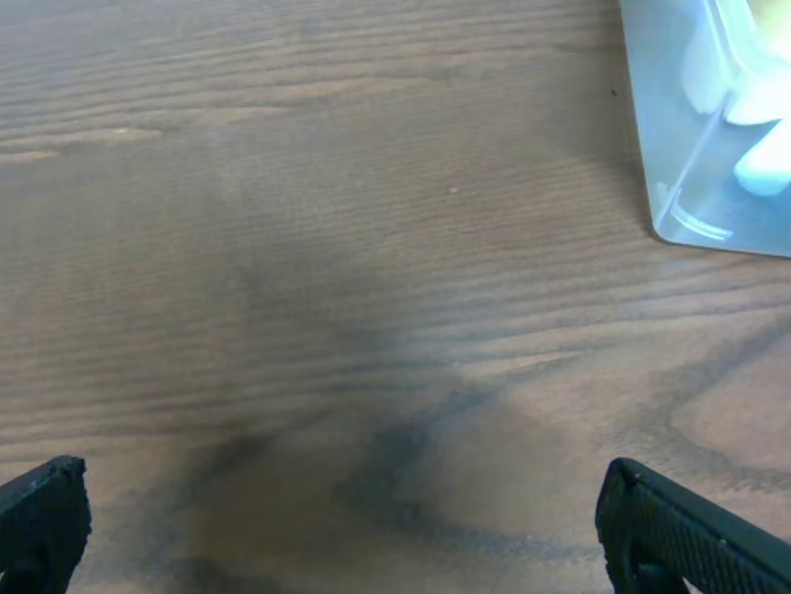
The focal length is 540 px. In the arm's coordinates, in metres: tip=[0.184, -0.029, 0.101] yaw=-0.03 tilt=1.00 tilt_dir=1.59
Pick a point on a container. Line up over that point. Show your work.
Container: at (744, 65)
Spot straight below the gripper: (351, 553)
Offset right in the image ≈ 0.127 m
Offset up in the image ≈ 0.130 m
Image right, in the arm's axes = (cos(yaw), sin(yaw)) = (cos(-0.03), sin(-0.03)) = (1.000, -0.030)
Image up, in the arm's axes = (-sin(yaw), cos(yaw)) = (0.030, 1.000)
Move = offset right · image right + offset up · image up = 0.127 · (1.000, -0.030) + 0.130 · (0.030, 1.000) = (0.131, 0.126) m
Target = tip + move = (0.184, -0.029) + (0.131, 0.126) = (0.315, 0.097) m
Distance to move = √(0.131² + 0.126²) = 0.182 m
Already lined up (within 0.02 m)? 0.182 ≥ 0.02, so no
